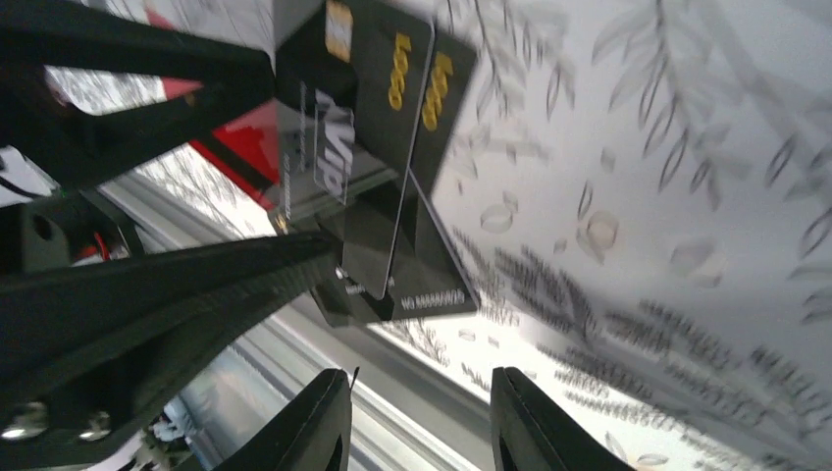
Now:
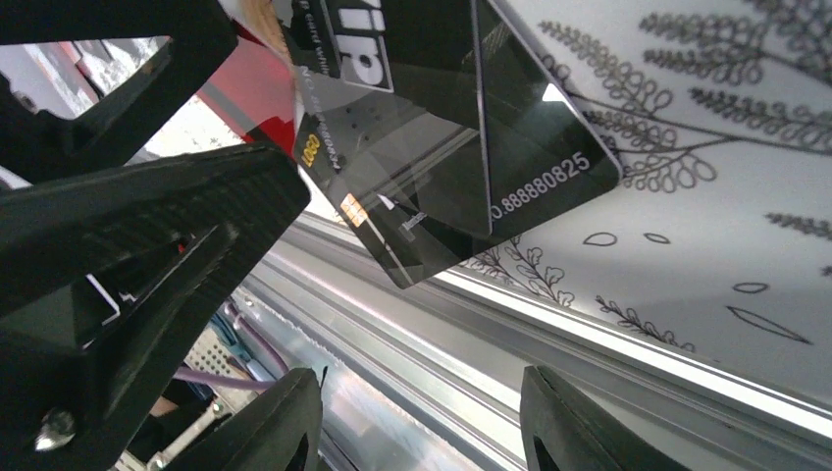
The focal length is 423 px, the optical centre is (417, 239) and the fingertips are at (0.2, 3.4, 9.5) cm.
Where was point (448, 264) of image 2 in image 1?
[371, 320]
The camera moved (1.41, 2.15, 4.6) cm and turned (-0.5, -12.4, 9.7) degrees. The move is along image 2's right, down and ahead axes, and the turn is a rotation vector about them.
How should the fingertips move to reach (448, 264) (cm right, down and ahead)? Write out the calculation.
In image 1: (371, 320)
Lens distortion: small
With the camera's turn undone = (371, 320) rotated by (0.5, 12.4, -9.7) degrees = (477, 315)
Disparity in y = 315 - 264 = 51 px
Pixels from centre = 315 - 239 = 76 px
Depth = (focal length * move down - pixels from centre * move ahead) / disparity = (423 * 2.15 - 76 * 4.6) / 51 = (909.45 - 349.6) / 51 = 559.85 / 51 = 11.0 cm
Right of the camera = (x - centre x) * depth / focal length = (448 - 417) * 11.0 / 423 = 0.8 cm
Down from the camera = (y - centre y) * depth / focal length = (264 - 239) * 11.0 / 423 = 0.7 cm
Offset = (right, down, depth) - fingertips = (0.8, 0.7, 11.0) - (0.2, 3.4, 9.5) = (0.6, -2.7, 1.5) cm
If I closed now, would that point be between the fingertips? no
